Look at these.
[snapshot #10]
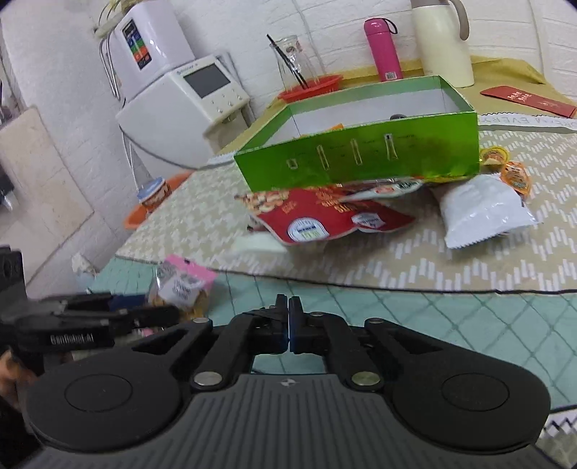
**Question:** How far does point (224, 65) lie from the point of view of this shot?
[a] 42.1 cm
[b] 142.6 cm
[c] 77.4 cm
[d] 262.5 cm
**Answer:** [c] 77.4 cm

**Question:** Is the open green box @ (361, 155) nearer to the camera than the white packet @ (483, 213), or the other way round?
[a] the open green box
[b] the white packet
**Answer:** [b] the white packet

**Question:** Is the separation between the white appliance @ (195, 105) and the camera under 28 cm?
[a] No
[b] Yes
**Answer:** [a] No

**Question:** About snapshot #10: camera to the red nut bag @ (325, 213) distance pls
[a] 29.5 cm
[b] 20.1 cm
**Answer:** [b] 20.1 cm

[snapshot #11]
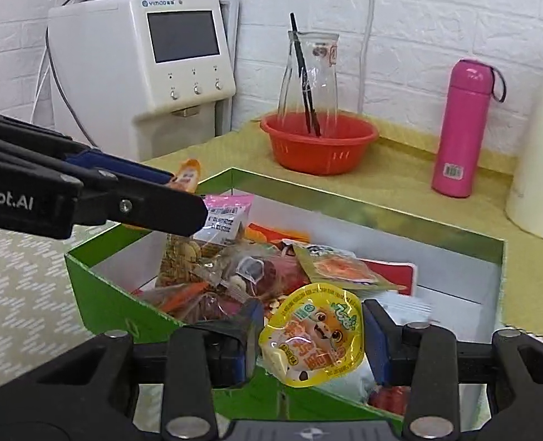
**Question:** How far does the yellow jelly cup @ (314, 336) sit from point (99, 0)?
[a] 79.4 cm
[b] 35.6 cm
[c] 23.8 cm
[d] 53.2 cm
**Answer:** [a] 79.4 cm

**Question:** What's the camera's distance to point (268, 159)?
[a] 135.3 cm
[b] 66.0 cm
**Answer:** [b] 66.0 cm

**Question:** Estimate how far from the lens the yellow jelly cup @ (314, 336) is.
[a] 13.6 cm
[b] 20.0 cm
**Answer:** [a] 13.6 cm

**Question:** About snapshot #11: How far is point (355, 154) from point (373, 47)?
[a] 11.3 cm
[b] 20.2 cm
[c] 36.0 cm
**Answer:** [b] 20.2 cm

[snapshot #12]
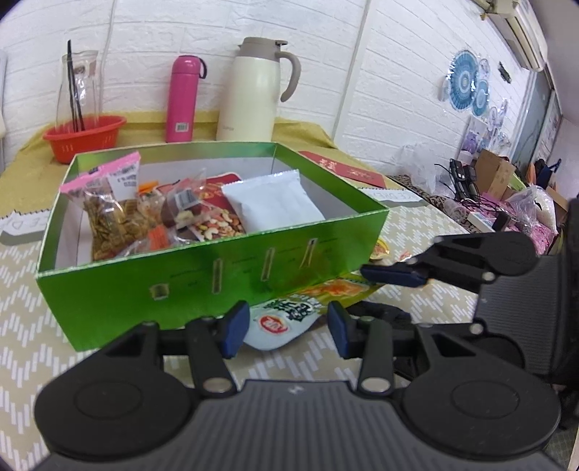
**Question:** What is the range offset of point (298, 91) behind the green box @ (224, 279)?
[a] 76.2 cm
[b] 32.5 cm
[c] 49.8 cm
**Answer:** [c] 49.8 cm

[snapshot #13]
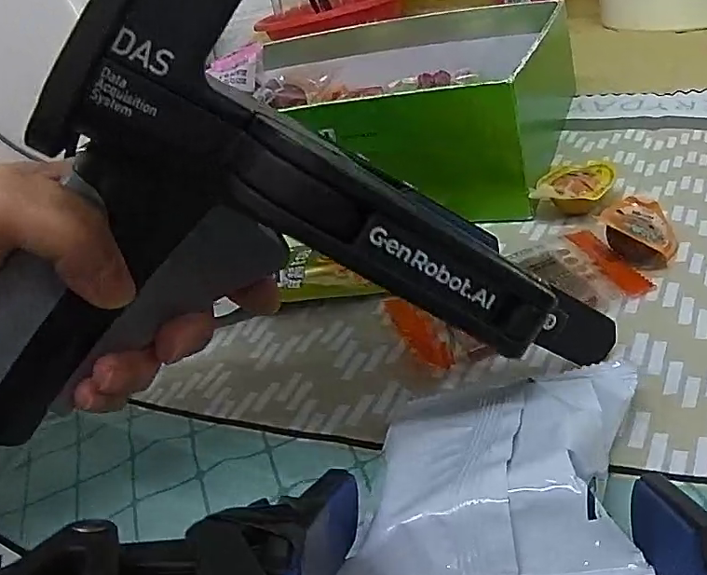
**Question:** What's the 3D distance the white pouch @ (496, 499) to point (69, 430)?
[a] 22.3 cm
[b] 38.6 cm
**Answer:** [a] 22.3 cm

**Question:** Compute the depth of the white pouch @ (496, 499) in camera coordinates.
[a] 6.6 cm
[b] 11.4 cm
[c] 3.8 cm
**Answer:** [b] 11.4 cm

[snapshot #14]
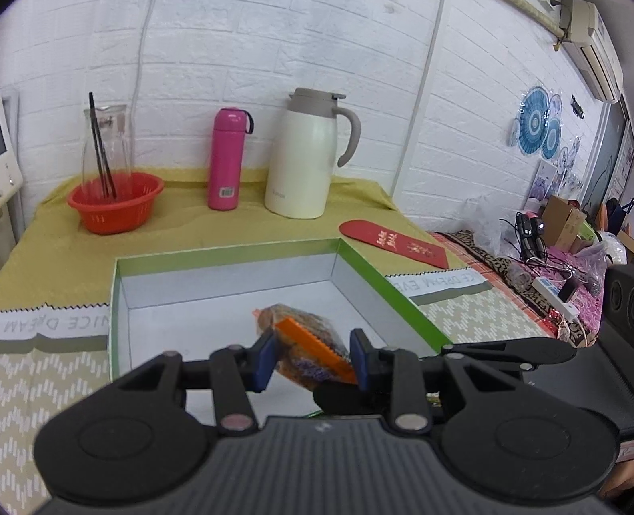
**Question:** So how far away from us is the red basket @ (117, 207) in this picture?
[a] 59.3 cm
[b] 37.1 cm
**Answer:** [b] 37.1 cm

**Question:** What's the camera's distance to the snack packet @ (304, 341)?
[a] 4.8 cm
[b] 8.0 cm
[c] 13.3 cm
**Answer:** [c] 13.3 cm

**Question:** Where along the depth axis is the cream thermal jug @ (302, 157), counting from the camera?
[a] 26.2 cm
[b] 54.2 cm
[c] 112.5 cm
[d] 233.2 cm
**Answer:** [b] 54.2 cm

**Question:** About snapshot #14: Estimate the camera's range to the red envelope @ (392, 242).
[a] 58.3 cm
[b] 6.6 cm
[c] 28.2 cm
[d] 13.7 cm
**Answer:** [a] 58.3 cm

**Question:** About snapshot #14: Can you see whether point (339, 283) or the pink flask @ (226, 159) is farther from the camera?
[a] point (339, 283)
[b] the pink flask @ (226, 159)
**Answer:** [b] the pink flask @ (226, 159)

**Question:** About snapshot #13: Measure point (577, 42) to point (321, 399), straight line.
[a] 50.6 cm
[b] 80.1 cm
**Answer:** [a] 50.6 cm

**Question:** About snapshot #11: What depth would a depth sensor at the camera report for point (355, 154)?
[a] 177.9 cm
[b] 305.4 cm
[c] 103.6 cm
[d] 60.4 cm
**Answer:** [d] 60.4 cm

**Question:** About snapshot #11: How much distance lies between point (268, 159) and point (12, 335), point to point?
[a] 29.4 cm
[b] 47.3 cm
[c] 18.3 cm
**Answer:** [b] 47.3 cm

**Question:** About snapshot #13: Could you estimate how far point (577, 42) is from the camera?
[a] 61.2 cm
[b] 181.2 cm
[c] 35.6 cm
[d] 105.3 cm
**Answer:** [a] 61.2 cm

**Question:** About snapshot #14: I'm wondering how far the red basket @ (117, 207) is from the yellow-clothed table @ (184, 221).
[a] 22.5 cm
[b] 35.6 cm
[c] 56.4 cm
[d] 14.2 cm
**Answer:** [d] 14.2 cm

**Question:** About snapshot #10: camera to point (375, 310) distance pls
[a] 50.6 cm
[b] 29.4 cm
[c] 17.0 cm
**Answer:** [c] 17.0 cm

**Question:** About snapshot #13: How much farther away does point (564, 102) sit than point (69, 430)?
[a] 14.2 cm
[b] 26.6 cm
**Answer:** [a] 14.2 cm

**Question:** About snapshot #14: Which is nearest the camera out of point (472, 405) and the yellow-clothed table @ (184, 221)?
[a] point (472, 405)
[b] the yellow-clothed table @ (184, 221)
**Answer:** [a] point (472, 405)

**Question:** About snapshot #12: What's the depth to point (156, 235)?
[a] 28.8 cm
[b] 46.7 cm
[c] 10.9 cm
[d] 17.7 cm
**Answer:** [d] 17.7 cm

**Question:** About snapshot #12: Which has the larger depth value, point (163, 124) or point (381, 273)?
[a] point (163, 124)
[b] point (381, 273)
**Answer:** [a] point (163, 124)

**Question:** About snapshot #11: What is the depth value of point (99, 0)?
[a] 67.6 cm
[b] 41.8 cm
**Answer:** [a] 67.6 cm

